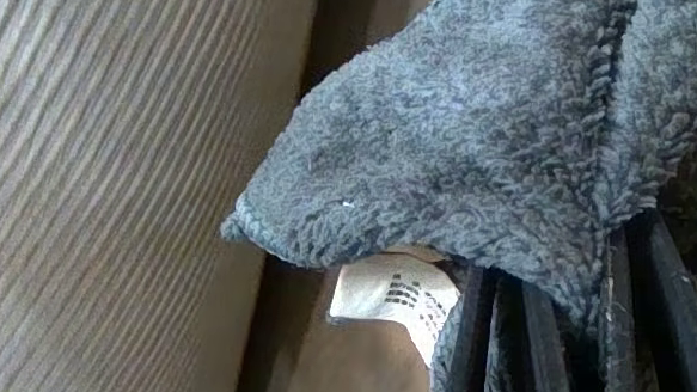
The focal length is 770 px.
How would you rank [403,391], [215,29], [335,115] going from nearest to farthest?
[335,115] → [215,29] → [403,391]

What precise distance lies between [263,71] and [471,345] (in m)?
0.14

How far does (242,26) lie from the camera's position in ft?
0.68

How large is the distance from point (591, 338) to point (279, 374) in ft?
0.76

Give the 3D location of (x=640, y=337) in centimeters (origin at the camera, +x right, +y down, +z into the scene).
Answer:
(3.8, 1.9, 9.5)

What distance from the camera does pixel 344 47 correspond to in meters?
0.24

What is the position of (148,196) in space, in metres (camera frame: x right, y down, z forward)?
(-0.051, 0.001, 0.220)

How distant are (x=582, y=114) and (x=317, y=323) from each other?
0.653 ft

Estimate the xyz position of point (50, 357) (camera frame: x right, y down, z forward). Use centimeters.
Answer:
(-8.4, 4.7, 24.2)

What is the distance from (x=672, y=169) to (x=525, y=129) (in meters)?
0.02

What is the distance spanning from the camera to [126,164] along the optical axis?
0.21 m

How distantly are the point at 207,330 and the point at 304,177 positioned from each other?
15.3 centimetres

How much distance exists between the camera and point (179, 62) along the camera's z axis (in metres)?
0.20

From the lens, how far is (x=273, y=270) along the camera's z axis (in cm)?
30.1

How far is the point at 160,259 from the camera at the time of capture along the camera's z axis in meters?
0.23

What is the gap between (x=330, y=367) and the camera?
28.6 centimetres

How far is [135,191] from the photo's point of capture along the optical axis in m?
0.22

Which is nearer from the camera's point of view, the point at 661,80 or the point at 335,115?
the point at 661,80

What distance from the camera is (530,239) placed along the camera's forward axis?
98 mm

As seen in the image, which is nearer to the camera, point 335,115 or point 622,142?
point 622,142

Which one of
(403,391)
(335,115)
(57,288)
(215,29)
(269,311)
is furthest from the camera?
(269,311)

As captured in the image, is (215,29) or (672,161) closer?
(672,161)
